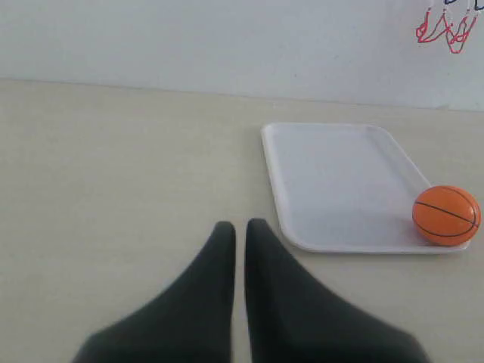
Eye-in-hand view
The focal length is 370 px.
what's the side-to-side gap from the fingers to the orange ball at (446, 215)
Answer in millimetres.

199 mm right

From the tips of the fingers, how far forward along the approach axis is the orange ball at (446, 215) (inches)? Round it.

about 9 in

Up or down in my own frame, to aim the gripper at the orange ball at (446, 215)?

down

